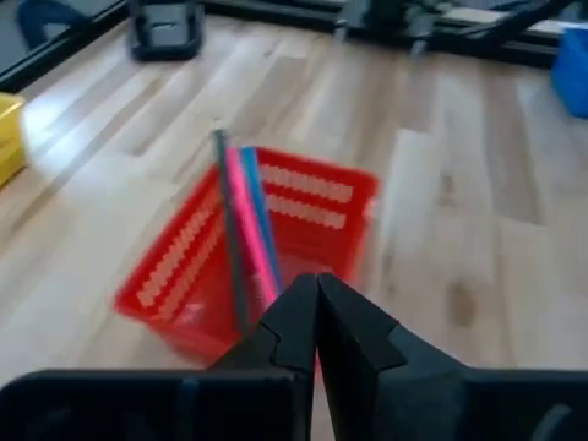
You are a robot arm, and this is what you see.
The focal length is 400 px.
the depth at point (467, 186)? I need it in m.
0.36
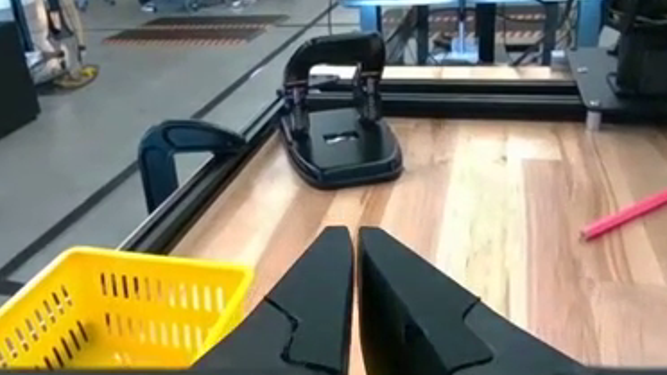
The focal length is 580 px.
the depth at point (235, 78)? I need it in m.
3.69
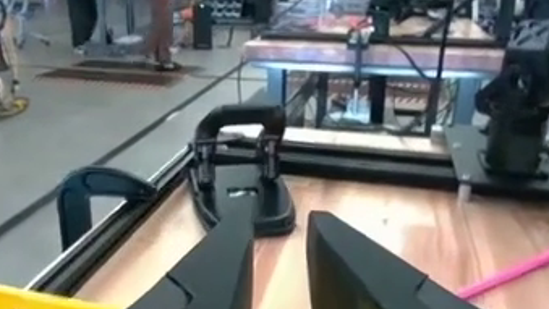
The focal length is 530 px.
the depth at point (436, 131)? I need it in m.
0.73
